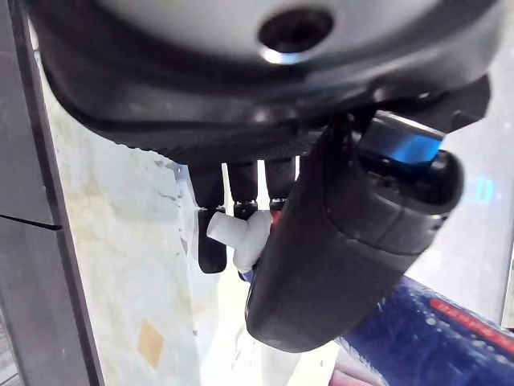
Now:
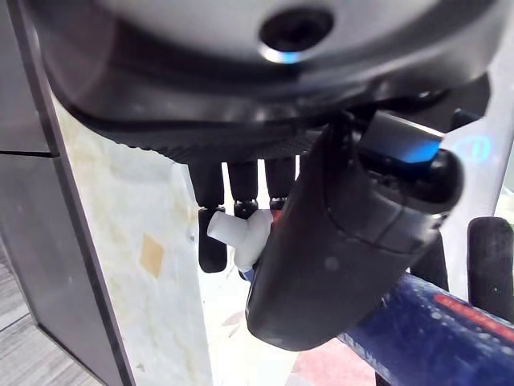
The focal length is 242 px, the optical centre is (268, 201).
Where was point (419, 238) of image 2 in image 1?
on the gripper
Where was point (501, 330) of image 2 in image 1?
on the gripper
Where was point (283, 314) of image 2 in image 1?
on the gripper
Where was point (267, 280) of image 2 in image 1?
on the gripper
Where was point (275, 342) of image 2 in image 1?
on the gripper
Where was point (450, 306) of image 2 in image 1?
on the gripper
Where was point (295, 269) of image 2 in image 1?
on the gripper
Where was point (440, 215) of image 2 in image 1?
on the gripper
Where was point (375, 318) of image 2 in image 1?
on the gripper
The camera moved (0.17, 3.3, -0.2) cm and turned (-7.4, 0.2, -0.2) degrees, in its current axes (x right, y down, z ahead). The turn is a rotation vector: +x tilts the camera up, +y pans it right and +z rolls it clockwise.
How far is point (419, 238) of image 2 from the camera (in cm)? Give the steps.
In image 1: it moves with the camera, so can't triangulate
Estimated depth ≈ 5.3 cm
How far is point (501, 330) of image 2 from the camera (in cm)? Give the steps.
In image 1: it moves with the camera, so can't triangulate
Estimated depth ≈ 6.4 cm
